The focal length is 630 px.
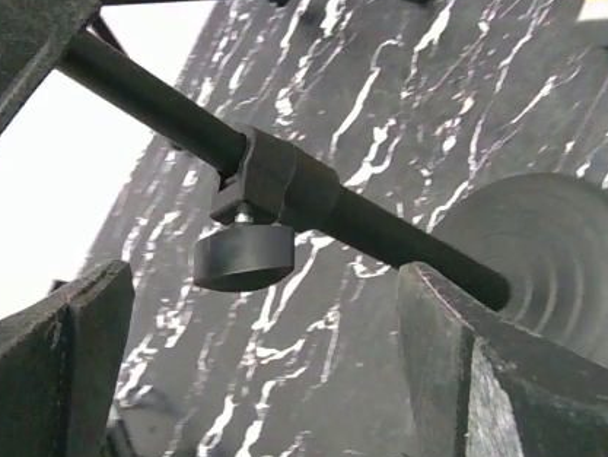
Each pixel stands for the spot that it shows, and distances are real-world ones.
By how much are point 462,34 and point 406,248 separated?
19.2 centimetres

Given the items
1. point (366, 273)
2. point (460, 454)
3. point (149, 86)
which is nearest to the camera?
point (460, 454)

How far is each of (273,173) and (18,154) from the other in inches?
22.54

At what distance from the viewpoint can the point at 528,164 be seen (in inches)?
11.08

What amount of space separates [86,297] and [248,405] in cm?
27.6

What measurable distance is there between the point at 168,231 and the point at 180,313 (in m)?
0.099

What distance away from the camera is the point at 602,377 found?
3.17 inches

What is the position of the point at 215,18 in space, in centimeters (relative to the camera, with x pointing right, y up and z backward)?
(-9.6, 22.6, -66.8)

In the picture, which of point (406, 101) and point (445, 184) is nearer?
point (445, 184)

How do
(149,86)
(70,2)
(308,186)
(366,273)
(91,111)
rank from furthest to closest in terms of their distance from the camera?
(91,111), (366,273), (308,186), (149,86), (70,2)

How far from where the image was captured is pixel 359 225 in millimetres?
192

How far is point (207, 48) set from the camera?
64.8 centimetres

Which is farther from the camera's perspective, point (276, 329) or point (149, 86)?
point (276, 329)

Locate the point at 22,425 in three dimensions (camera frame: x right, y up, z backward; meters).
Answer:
(-0.039, -0.028, -0.089)

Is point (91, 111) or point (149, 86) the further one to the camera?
point (91, 111)

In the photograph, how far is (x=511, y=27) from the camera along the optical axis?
0.320 metres

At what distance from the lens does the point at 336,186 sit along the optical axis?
0.184 meters

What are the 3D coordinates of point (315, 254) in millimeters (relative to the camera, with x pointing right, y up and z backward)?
(7, -15, -379)

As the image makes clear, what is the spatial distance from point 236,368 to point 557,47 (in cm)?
25.8

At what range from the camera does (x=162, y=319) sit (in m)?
0.504

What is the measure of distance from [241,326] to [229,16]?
1.173ft

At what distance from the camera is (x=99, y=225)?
71.4 cm

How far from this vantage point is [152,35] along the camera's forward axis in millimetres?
680
